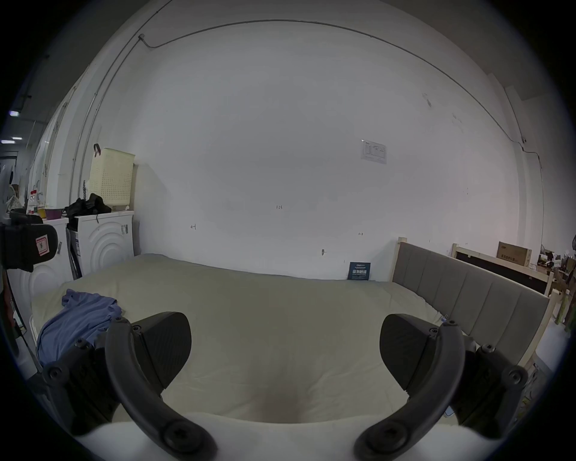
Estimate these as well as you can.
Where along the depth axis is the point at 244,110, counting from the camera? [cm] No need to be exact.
Approximately 108 cm
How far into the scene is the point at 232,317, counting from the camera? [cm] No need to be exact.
Approximately 61 cm
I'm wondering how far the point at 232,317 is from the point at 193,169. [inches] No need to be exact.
Approximately 43 in
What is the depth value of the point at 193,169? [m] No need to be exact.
Approximately 1.13 m
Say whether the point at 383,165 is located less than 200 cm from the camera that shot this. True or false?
True
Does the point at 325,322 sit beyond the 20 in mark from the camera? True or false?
True
